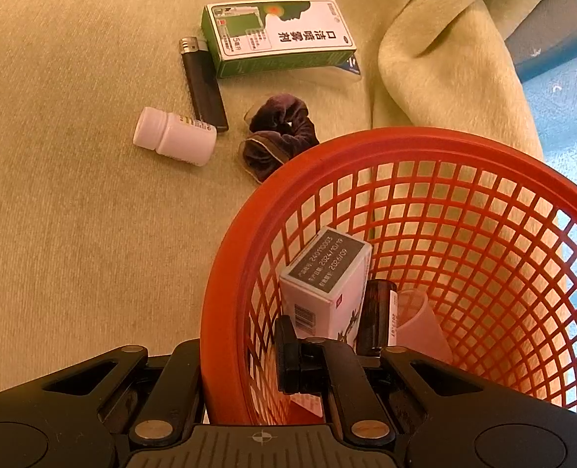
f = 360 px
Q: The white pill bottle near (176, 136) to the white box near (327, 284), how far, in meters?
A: 0.13 m
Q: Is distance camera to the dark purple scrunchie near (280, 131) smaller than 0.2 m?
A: nope
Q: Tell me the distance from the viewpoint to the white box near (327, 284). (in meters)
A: 0.16 m
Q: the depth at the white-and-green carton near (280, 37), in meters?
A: 0.25 m
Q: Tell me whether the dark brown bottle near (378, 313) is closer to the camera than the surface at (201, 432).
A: nope
